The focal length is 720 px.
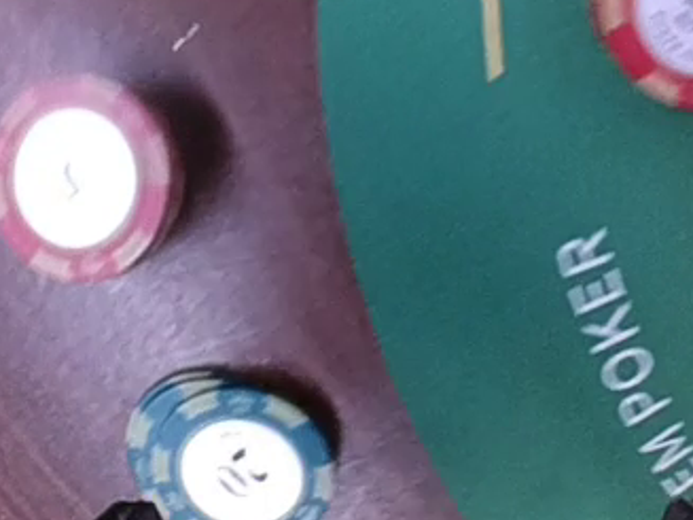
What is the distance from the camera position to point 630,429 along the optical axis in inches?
6.09

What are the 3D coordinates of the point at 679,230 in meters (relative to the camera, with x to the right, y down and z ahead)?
(0.073, -0.005, 0.147)

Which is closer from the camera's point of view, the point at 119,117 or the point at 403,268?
the point at 119,117

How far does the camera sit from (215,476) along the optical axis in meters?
0.15

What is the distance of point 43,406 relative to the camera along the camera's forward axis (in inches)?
6.35

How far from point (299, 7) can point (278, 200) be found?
0.134 ft

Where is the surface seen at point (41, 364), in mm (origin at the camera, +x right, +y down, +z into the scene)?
(-72, 26, 160)

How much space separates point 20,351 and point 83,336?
18 mm

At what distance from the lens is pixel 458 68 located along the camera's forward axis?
0.469 feet

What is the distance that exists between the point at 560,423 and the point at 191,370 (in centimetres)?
8.3

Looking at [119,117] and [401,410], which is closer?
[119,117]

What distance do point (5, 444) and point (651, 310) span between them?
0.16 meters

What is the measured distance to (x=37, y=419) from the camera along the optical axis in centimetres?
16.2

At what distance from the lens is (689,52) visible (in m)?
0.12

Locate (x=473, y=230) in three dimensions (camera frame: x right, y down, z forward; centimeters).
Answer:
(2.6, -0.6, 14.8)

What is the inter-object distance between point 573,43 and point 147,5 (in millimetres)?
92

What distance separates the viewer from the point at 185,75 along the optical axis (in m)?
0.15

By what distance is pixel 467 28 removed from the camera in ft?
0.46

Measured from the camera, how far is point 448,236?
0.15 m

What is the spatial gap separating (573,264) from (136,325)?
96 mm
